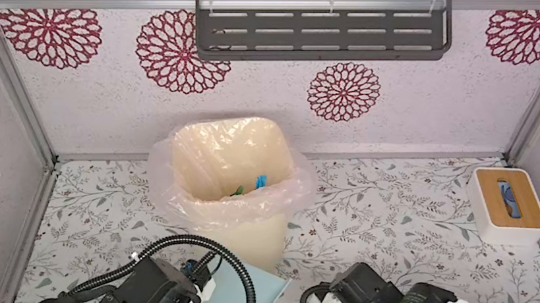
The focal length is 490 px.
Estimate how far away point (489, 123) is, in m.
1.212
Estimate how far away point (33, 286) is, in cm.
100.4
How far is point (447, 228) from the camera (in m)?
1.102
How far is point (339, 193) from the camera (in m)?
1.165
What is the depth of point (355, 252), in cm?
106.7
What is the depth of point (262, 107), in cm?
117.2
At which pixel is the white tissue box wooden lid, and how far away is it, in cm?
(508, 207), 111.1 cm
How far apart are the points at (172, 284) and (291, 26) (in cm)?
64.5
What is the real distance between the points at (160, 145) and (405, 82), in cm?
58.7
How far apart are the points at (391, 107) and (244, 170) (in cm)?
44.0
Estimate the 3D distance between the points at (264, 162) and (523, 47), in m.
0.622
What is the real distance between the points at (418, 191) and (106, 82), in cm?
76.9
